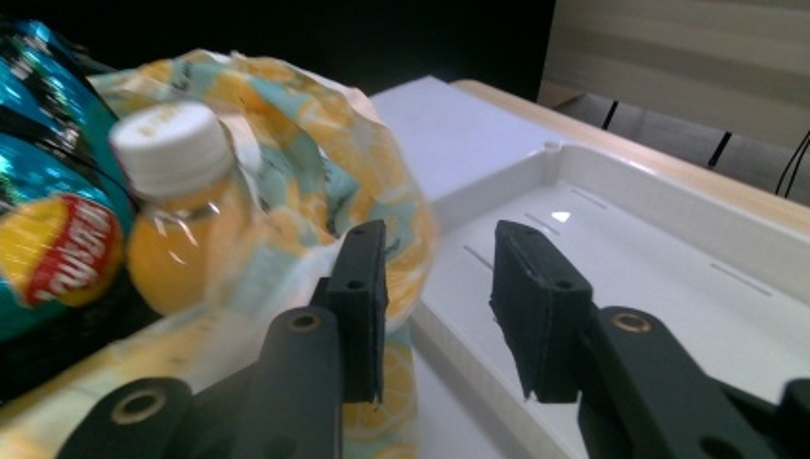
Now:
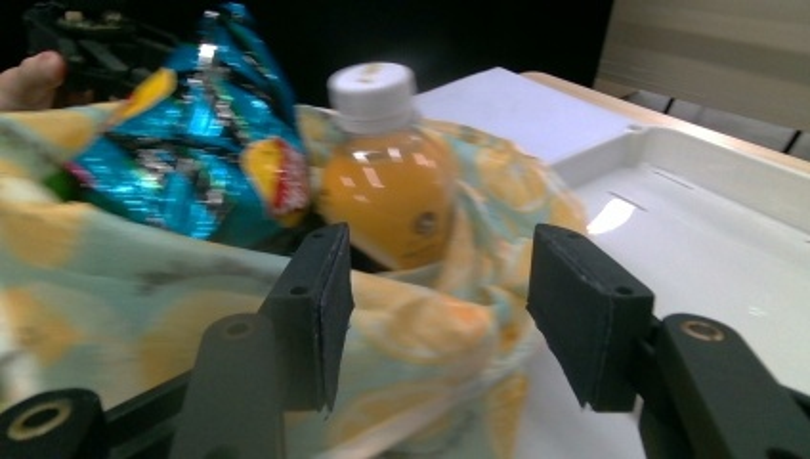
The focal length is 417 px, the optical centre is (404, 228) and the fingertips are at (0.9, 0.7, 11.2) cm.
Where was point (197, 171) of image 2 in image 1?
out of view
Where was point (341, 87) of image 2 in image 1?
[120, 141]
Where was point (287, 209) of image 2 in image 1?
[65, 288]
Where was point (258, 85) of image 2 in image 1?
[42, 125]
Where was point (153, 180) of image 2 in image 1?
out of view
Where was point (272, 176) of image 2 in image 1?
[39, 250]
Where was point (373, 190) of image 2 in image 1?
[172, 262]
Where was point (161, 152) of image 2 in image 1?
out of view
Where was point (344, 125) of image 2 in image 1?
[134, 183]
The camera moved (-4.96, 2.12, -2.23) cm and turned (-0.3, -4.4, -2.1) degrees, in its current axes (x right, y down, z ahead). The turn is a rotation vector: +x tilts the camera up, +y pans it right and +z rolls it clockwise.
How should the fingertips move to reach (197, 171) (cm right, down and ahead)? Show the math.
Match in image 1: out of view, so can't triangulate
Depth ≈ 13.8 cm
Right of the camera = (x − centre x) × depth ÷ focal length = (197 − 404) × 13.8 ÷ 417 = -6.9 cm
Down from the camera = (y − centre y) × depth ÷ focal length = (171 − 228) × 13.8 ÷ 417 = -1.9 cm
Offset = (right, down, depth) − fingertips = (-6.9, -1.9, 13.8) − (0.9, 0.7, 11.2) = (-7.8, -2.6, 2.6) cm
Between the fingers? no
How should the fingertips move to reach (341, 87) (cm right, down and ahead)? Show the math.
Match in image 1: (120, 141)
Lens distortion: small
Corrected for the turn = (120, 141) rotated by (0.3, 4.4, 2.1) degrees = (168, 134)
Disparity in x = 168 − 341 = -173 px
Pixels from centre = 168 − 404 = -236 px
Depth = (focal length × move right − pixels from centre × move ahead) ÷ disparity = (417 × (-4.96) − (-236) × (-2.23)) ÷ (-173) = (-2068.32 − 526.28) ÷ (-173) = -2594.6 ÷ (-173) = 15.0 cm
Right of the camera = (x − centre x) × depth ÷ focal length = (341 − 404) × 15.0 ÷ 417 = -2.3 cm
Down from the camera = (y − centre y) × depth ÷ focal length = (87 − 228) × 15.0 ÷ 417 = -5.1 cm
Offset = (right, down, depth) − fingertips = (-2.3, -5.1, 15.0) − (0.9, 0.7, 11.2) = (-3.2, -5.8, 3.8) cm
Between the fingers? no
